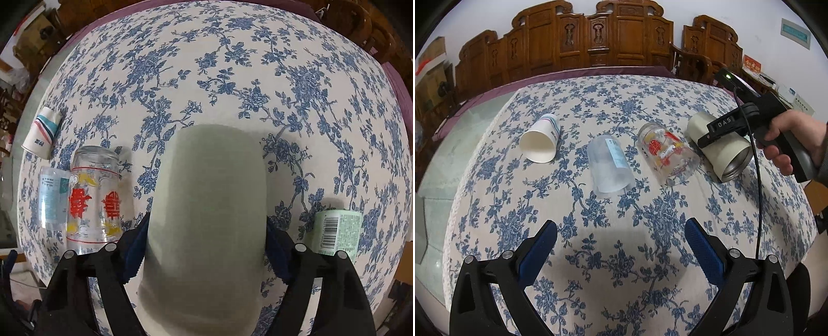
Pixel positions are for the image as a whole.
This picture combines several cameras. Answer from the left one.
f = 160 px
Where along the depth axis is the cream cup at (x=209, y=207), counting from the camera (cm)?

Its depth is about 8.3 cm.

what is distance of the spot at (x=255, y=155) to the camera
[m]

I'd estimate 0.101 m.

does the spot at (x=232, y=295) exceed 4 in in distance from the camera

No

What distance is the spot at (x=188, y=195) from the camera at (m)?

Approximately 0.085 m.

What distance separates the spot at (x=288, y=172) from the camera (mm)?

140 mm from the camera.

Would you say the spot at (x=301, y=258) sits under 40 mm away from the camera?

No

